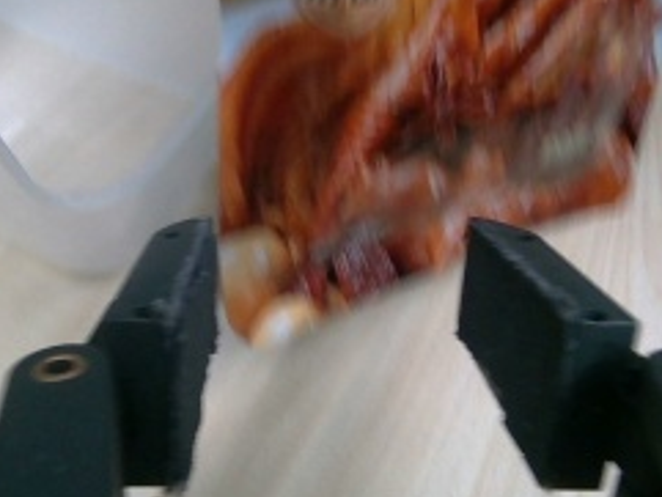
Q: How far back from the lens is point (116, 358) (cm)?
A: 7.2 cm
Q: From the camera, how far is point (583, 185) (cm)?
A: 20.2 cm
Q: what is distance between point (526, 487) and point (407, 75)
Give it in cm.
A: 11.6 cm
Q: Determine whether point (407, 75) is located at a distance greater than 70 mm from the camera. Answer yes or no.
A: Yes
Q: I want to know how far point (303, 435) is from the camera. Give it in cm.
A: 16.8 cm
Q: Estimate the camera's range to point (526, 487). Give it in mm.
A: 170 mm
